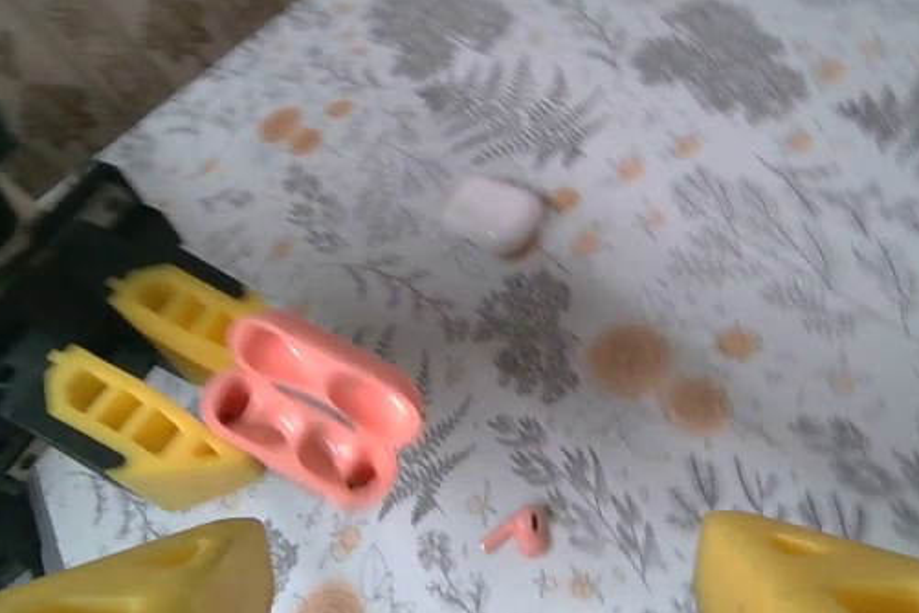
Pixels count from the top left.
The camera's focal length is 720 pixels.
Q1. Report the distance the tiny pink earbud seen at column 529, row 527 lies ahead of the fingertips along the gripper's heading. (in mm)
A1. 172 mm

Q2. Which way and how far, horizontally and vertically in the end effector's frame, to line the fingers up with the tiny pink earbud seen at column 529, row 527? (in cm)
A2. 2.4 cm right / 16.6 cm down

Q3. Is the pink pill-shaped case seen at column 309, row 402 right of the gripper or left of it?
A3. left

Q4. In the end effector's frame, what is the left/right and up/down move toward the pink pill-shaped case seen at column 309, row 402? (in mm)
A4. 48 mm left / 48 mm down

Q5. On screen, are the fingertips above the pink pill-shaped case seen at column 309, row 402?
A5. no

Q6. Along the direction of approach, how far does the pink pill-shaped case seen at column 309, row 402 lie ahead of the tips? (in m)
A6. 0.102 m

